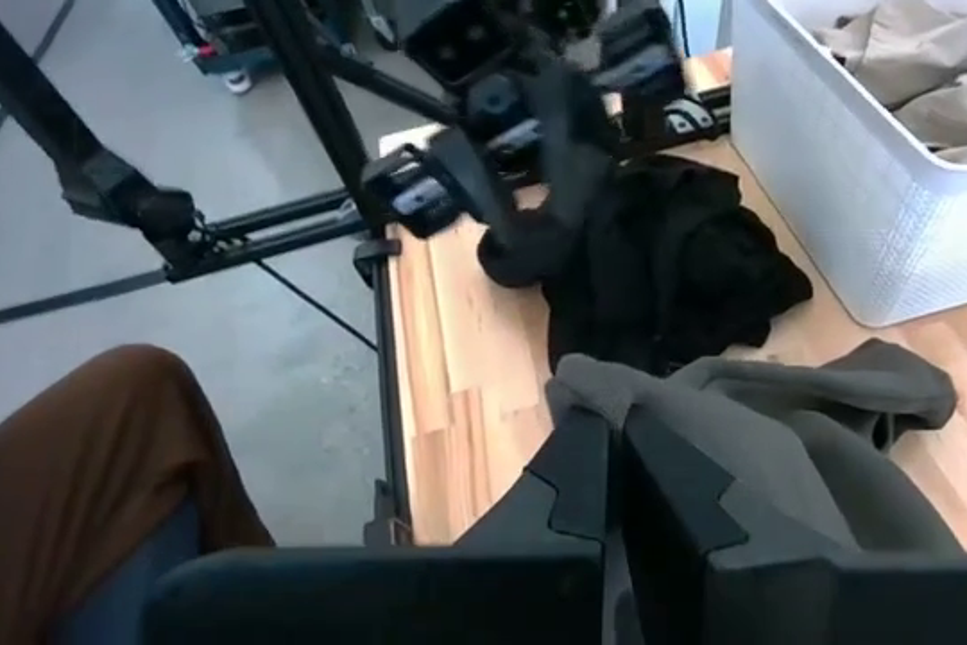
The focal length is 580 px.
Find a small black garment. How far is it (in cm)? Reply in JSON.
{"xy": [668, 280], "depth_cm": 52.9}
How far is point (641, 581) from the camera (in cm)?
8.2
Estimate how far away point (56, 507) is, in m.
0.73
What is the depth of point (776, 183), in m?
0.65
